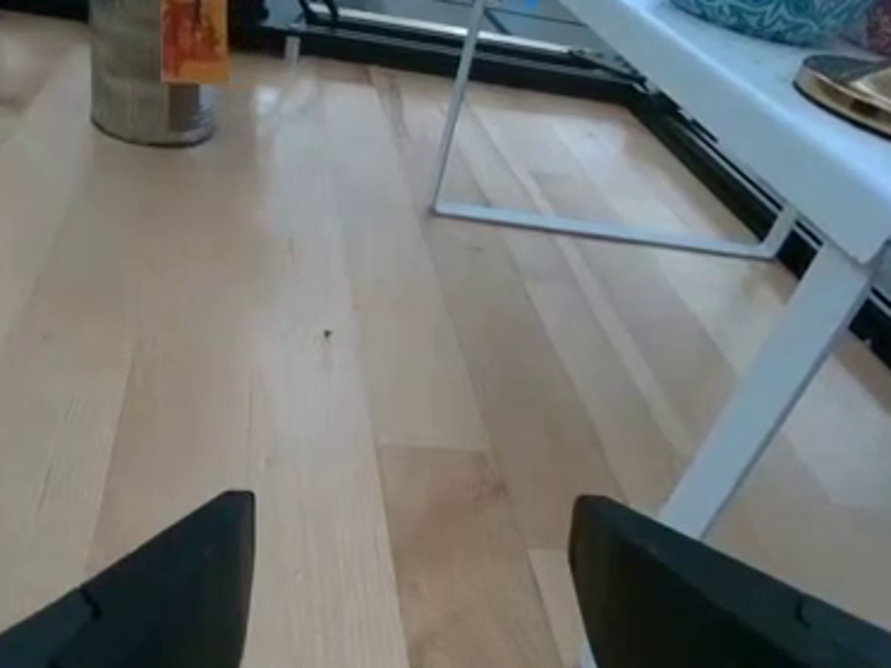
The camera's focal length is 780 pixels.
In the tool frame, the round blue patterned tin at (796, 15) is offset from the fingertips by eleven centimetres right, eight centimetres up and fourteen centimetres forward.
